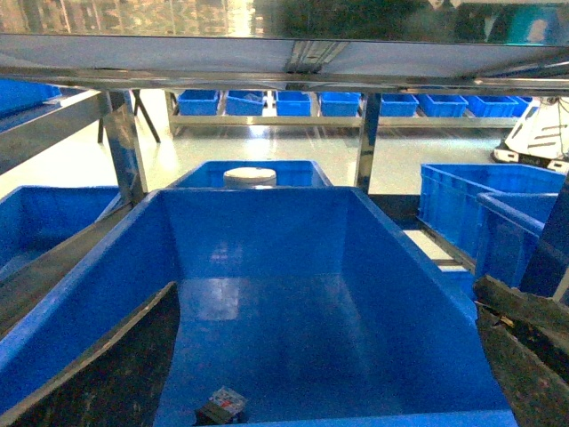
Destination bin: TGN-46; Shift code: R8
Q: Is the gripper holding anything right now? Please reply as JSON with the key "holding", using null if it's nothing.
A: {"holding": null}
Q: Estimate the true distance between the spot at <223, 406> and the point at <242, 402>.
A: approximately 1.9 cm
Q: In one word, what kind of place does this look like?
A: Warehouse
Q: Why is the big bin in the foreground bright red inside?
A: The big bin in the foreground is actually blue inside, not red.
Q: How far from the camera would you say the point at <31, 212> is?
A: approximately 112.6 cm
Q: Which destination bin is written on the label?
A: Bin TGN-46
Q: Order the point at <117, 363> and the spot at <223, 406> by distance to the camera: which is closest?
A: the point at <117, 363>
